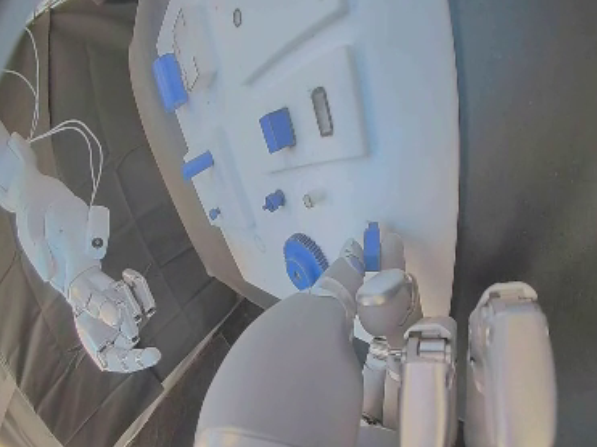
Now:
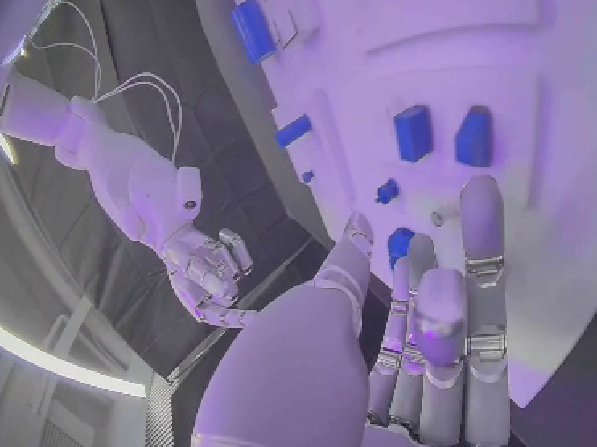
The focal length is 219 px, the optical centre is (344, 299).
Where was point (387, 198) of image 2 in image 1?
[274, 205]
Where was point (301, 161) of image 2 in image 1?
[207, 197]
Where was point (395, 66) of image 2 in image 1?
[265, 87]
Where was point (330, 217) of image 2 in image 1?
[240, 254]
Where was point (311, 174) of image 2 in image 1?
[217, 211]
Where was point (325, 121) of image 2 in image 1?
[224, 154]
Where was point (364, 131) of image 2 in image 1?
[251, 152]
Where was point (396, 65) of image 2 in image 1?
[266, 85]
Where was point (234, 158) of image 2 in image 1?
[155, 223]
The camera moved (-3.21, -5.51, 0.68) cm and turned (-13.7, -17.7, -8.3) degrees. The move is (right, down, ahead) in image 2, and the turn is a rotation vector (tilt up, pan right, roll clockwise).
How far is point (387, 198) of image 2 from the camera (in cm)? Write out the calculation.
Match in image 1: (274, 205)
Lens distortion: too large to triangulate
Depth ≈ 17.9 cm
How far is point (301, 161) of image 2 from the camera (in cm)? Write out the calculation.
Match in image 1: (207, 197)
Lens distortion: too large to triangulate
Depth ≈ 30.2 cm
